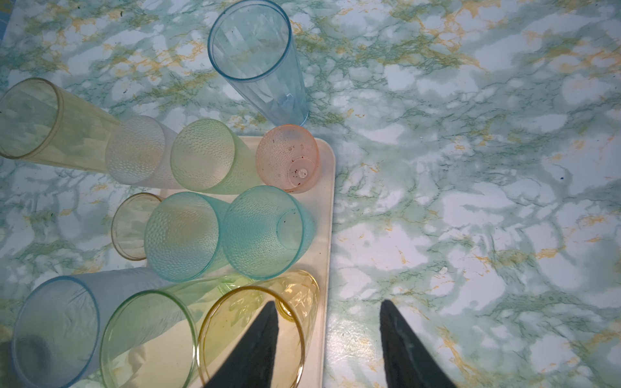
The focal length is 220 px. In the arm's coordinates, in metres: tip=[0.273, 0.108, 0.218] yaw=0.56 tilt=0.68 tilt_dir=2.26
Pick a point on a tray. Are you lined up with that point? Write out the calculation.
Tray: at (318, 198)
Where the gripper would land if lowered straight down: (340, 260)
Gap right in the image ≈ -0.030 m
Gap up in the image ≈ 0.080 m
Image right, in the arm's axes = (cos(yaw), sin(yaw)) = (cos(0.56), sin(0.56)) = (0.847, 0.531)
Image up, in the arm's axes = (-sin(yaw), cos(yaw)) = (-0.531, 0.847)
Move = gap right * image right + gap up * image up = -0.030 * (0.847, 0.531) + 0.080 * (-0.531, 0.847) = (-0.068, 0.052) m
New position = tip + move = (0.273, 0.108) + (-0.068, 0.052) = (0.205, 0.160) m
Distance to move = sqrt((-0.068)^2 + 0.052^2) = 0.086 m
Lined up (within 0.02 m)? 0.086 >= 0.02, so no
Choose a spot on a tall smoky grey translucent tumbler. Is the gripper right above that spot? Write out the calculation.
Tall smoky grey translucent tumbler: at (251, 46)
Where the gripper would land if lowered straight down: (340, 260)
Gap right in the image ≈ -0.093 m
Gap up in the image ≈ 0.227 m
Image right, in the arm's axes = (cos(yaw), sin(yaw)) = (cos(0.56), sin(0.56)) = (0.847, 0.531)
Image up, in the arm's axes = (-sin(yaw), cos(yaw)) = (-0.531, 0.847)
Move = gap right * image right + gap up * image up = -0.093 * (0.847, 0.531) + 0.227 * (-0.531, 0.847) = (-0.199, 0.143) m
New position = tip + move = (0.273, 0.108) + (-0.199, 0.143) = (0.074, 0.251) m
Distance to move = sqrt((-0.199)^2 + 0.143^2) = 0.245 m
Lined up (within 0.02 m)? 0.245 >= 0.02, so no
